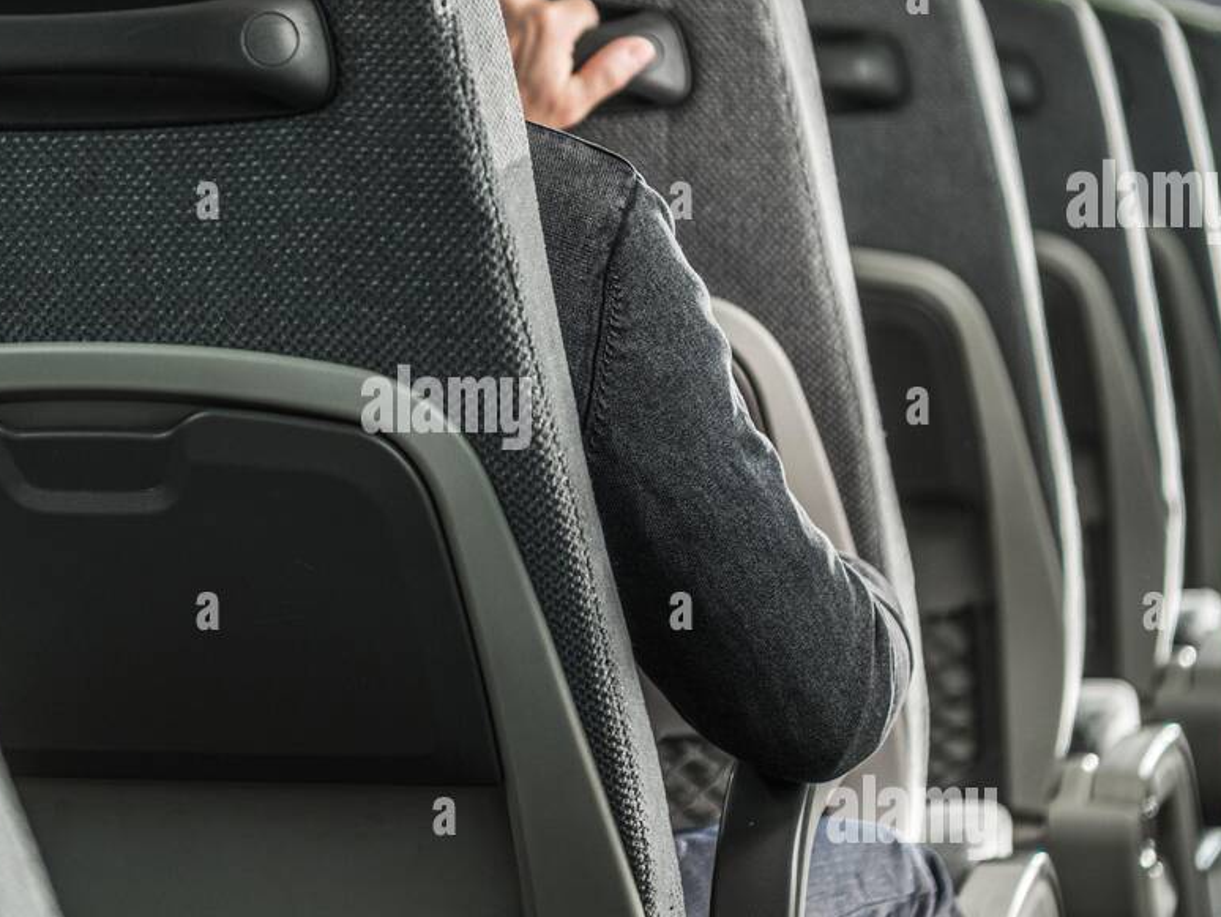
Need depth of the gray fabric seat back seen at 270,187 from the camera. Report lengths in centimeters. 178.0 cm.
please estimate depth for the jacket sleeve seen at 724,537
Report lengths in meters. 1.983 m.
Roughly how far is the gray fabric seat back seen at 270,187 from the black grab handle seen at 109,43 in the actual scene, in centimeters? 10.9 cm.
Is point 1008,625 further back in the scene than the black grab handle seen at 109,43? Yes.
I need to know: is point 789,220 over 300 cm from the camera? No.
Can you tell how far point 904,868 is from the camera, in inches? 97.7 in.
